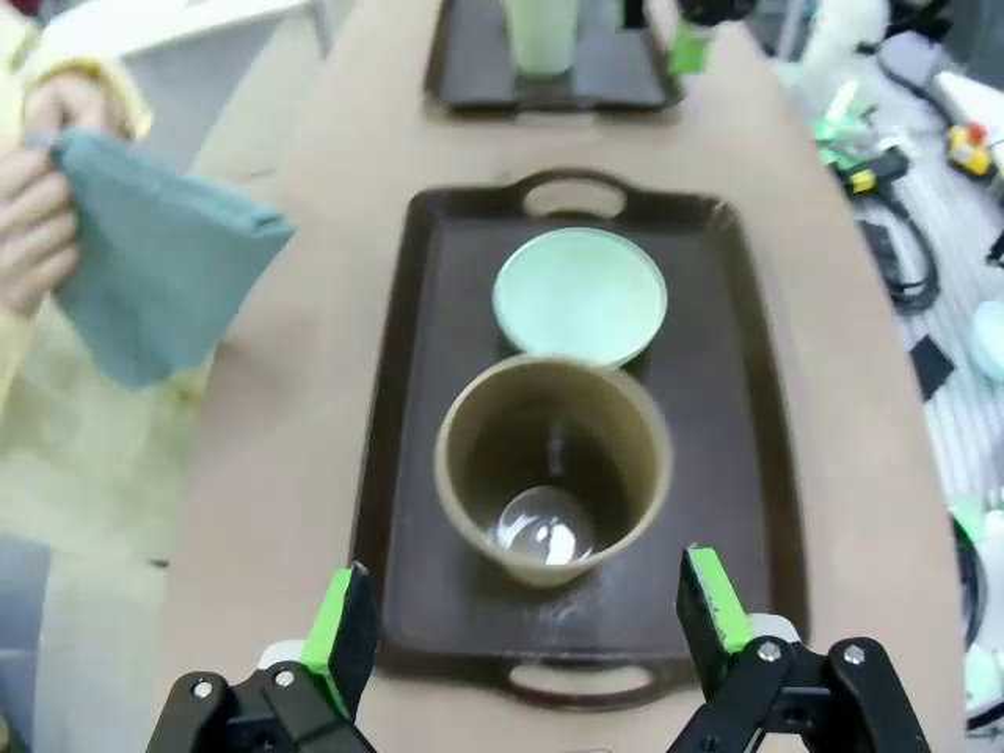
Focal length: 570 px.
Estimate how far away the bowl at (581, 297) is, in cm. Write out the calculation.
True size ≈ 11.6 cm
Edge pixels: (495, 281), (666, 307)
Apparent size = √((666 - 495)² + (307 - 281)²) = 173 px
Distance = focal length × true size / apparent size = 570 × 11.6 / 173 = 38.2 cm
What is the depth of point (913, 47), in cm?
157.1
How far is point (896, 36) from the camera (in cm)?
156.1
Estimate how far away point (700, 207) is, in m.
0.464
